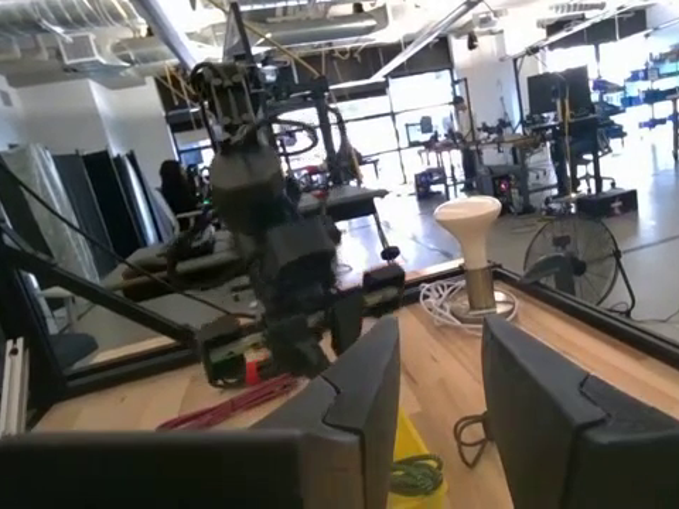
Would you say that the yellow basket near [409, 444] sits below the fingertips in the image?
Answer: yes
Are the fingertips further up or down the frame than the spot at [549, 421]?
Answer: up
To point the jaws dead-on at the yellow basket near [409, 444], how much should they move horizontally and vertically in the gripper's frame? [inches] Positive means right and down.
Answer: [-0.2, 8.3]
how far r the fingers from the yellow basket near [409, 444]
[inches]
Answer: 11.3
